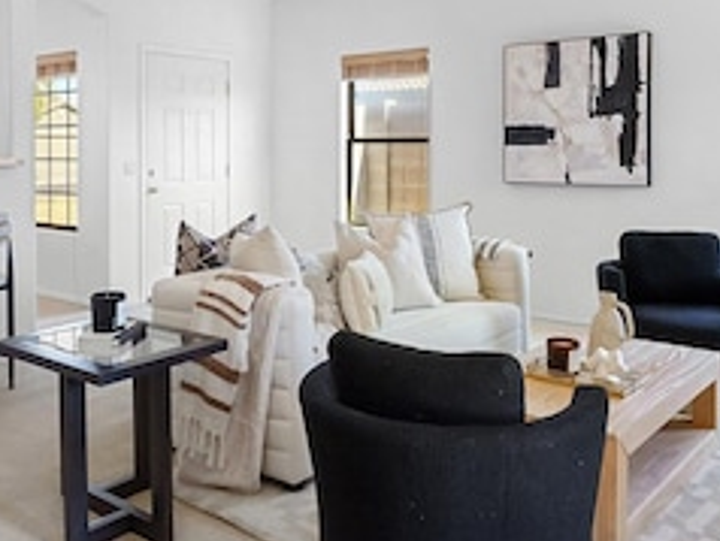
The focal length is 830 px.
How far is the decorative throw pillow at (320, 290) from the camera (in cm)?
362.2
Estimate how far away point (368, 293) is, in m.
3.376
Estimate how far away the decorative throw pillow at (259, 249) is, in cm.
331.8
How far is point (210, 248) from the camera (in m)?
3.609
